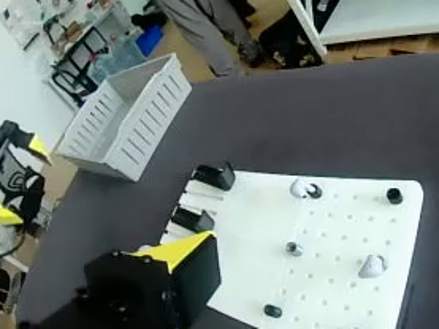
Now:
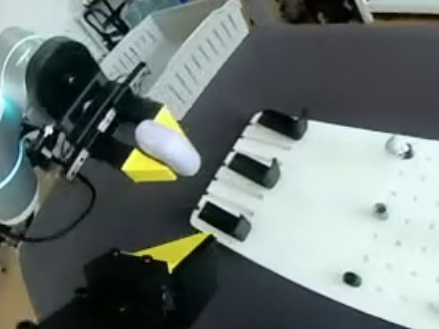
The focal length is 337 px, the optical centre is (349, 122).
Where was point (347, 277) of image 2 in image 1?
[268, 309]
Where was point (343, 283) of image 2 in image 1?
[265, 315]
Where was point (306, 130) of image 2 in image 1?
[234, 180]
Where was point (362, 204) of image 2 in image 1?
[277, 244]
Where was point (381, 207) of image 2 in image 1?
[292, 246]
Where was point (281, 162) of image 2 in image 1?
[213, 211]
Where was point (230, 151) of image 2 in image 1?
[176, 205]
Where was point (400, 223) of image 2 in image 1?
[311, 258]
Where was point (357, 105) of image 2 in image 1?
[277, 151]
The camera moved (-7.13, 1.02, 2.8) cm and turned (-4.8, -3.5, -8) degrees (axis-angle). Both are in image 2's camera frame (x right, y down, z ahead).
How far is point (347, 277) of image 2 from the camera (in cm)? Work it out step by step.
Same point in image 1: (268, 309)
Lens distortion: too large to triangulate
Depth ≈ 23.1 cm
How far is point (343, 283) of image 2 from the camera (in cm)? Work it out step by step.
Same point in image 1: (265, 315)
Lens distortion: too large to triangulate
Depth ≈ 23.8 cm
